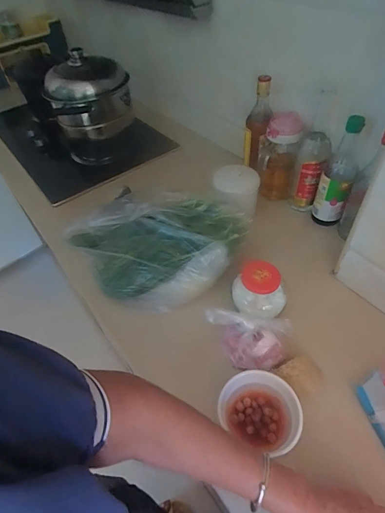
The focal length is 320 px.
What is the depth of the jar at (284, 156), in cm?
78.0
